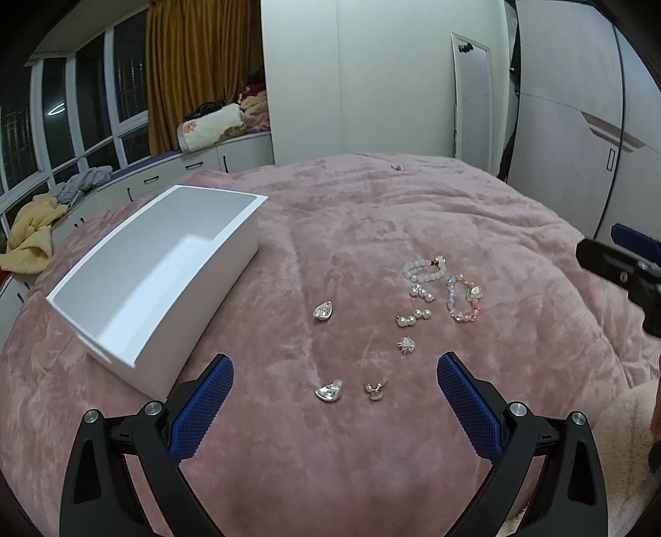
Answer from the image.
Checking the gold charm located at <375, 389> against the white box located at <231, 236>, the farther from the camera turns out to be the white box.
Straight-line distance, the white box located at <231, 236> to the gold charm located at <375, 389>: 22.7 cm.
Between the silver earring located at <329, 389> and the sparkly stud located at <406, 345>, the distance is 10.1 cm.
